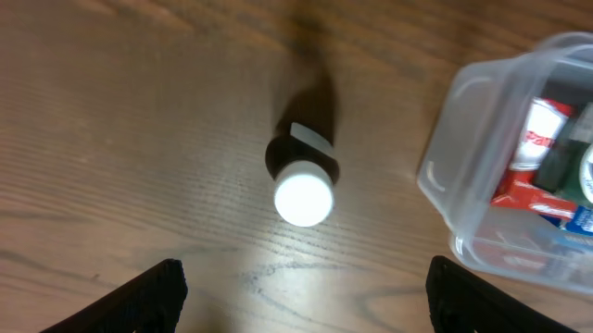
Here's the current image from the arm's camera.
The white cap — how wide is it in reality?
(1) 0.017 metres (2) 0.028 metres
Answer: (2) 0.028 metres
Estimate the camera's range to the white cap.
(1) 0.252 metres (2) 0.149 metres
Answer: (2) 0.149 metres
